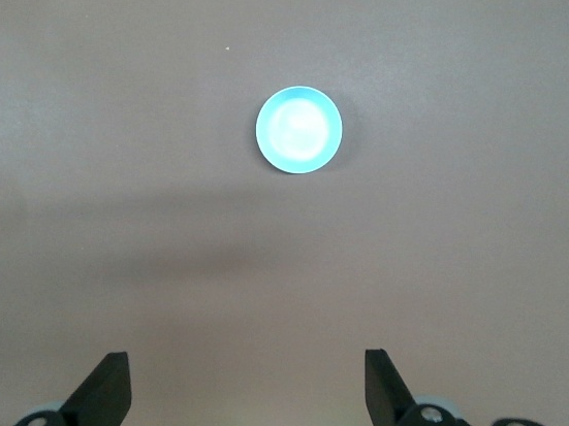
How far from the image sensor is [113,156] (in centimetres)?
60.8

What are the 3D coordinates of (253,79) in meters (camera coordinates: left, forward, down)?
(0.046, 0.585, -0.196)

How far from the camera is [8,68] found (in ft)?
1.914

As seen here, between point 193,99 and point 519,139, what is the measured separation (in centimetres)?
48.8

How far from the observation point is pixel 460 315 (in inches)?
25.65

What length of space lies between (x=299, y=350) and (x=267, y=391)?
3.77 inches

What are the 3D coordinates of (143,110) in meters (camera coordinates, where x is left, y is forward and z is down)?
(0.213, 0.594, -0.154)

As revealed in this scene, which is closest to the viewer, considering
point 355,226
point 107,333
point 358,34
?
point 358,34

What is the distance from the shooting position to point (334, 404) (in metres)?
0.686

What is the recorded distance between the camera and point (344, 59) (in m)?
0.578

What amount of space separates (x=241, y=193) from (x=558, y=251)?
1.646ft

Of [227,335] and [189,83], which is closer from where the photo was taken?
[189,83]

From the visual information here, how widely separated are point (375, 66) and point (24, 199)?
1.907 feet

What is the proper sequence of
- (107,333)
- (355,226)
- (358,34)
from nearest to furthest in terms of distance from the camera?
(358,34) → (355,226) → (107,333)

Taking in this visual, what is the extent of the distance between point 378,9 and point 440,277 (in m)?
0.415

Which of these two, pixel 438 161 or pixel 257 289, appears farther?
pixel 257 289

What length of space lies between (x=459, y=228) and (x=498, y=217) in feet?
0.201

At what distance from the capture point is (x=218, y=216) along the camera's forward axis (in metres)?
0.625

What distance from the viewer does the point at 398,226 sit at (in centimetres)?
62.4

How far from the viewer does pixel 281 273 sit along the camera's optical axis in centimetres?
64.2

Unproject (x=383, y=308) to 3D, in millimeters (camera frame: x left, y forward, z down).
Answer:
(-160, 651, 156)

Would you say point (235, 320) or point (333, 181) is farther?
point (235, 320)

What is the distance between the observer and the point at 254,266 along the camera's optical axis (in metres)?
0.640
